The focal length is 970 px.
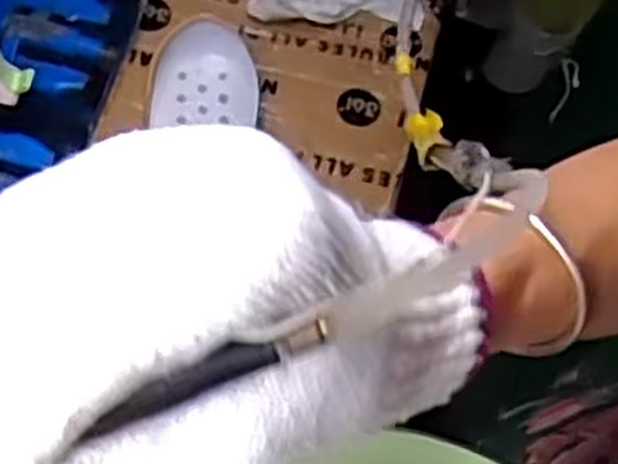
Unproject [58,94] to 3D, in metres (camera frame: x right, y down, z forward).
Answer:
(-0.202, -0.110, 0.773)

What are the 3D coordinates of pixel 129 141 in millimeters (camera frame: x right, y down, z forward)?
(-44, -22, 236)

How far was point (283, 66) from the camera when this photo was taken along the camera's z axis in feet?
2.479

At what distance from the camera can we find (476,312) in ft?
0.895

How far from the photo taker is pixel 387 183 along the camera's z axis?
2.402 feet

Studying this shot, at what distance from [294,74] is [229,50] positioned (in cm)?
5.9

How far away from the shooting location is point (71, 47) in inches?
30.72

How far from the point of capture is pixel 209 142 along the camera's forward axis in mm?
230

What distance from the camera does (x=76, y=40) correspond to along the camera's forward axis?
78.2cm

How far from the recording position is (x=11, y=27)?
2.547ft

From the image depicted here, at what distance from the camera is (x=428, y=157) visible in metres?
0.477

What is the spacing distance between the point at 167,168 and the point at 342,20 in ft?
1.853

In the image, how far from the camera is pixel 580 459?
0.440m

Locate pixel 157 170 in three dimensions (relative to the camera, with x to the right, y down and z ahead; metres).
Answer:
(-0.036, -0.015, 0.229)
